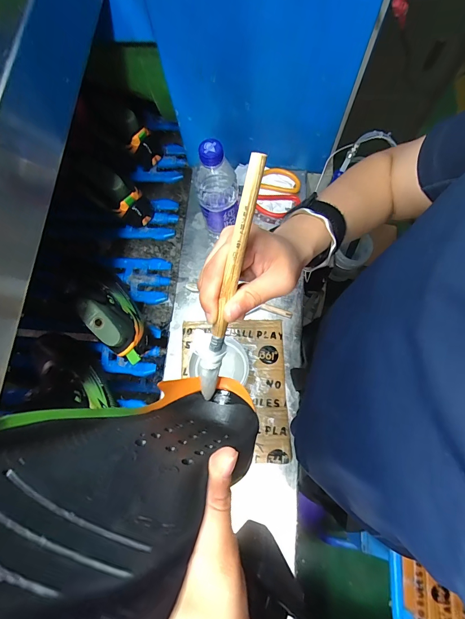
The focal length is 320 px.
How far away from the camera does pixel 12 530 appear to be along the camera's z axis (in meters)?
0.100

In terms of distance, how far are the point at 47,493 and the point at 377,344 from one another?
0.691 ft

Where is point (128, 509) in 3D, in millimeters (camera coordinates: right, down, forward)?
(-41, 80, 126)

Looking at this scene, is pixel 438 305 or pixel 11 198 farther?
pixel 11 198

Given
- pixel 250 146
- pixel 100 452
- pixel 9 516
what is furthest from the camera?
pixel 250 146

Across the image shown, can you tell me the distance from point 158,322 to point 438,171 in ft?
1.935

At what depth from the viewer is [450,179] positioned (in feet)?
0.865

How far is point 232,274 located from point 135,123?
54.5cm

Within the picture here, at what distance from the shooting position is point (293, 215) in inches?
12.29

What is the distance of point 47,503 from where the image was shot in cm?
12.1

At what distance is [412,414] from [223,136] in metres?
0.584

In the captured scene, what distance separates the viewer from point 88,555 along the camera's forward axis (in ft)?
0.318

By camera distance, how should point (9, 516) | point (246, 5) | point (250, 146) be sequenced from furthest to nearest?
point (250, 146) > point (246, 5) > point (9, 516)

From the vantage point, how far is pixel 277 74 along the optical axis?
0.515 meters

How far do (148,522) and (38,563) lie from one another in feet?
0.132

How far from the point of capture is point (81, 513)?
0.119 metres

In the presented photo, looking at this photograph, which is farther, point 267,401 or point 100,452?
point 267,401

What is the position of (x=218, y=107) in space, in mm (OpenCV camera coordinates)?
(-24, -354, 556)

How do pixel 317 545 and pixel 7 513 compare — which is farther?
pixel 317 545

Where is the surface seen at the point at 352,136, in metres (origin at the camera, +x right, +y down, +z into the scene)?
(0.593, -0.851, 1.563)

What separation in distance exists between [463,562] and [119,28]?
62.8cm

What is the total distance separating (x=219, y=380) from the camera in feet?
0.921

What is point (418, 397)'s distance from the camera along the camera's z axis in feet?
0.638
